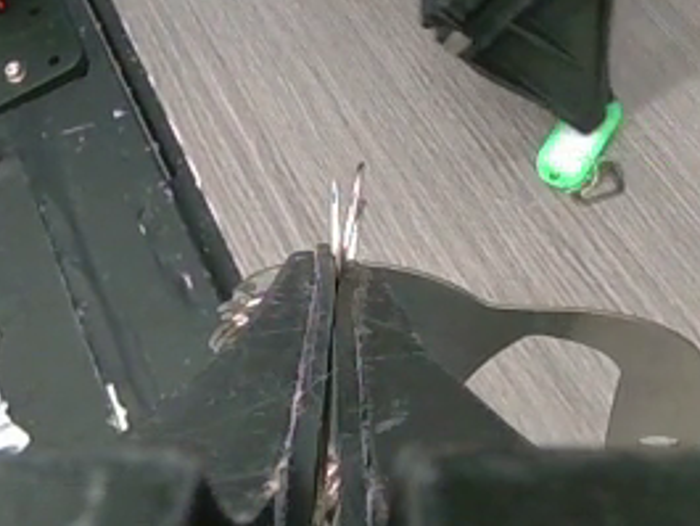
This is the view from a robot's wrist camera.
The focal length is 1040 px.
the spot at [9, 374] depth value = 45.4 centimetres
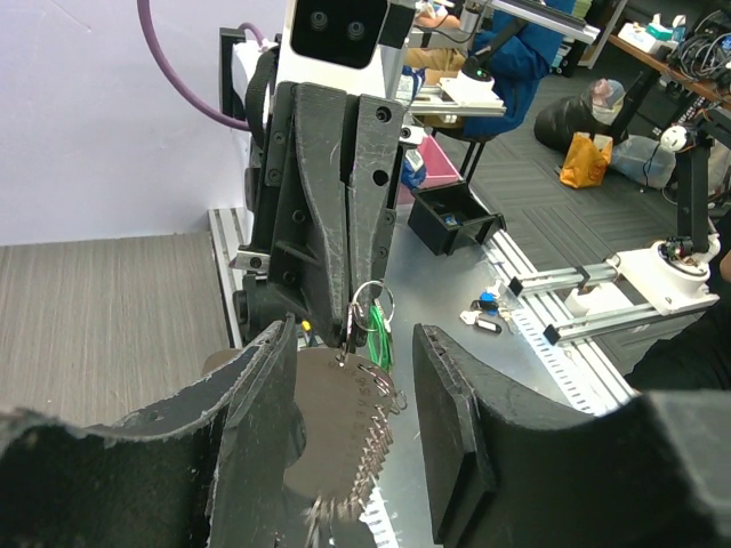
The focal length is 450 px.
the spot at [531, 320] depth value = 78.8 centimetres
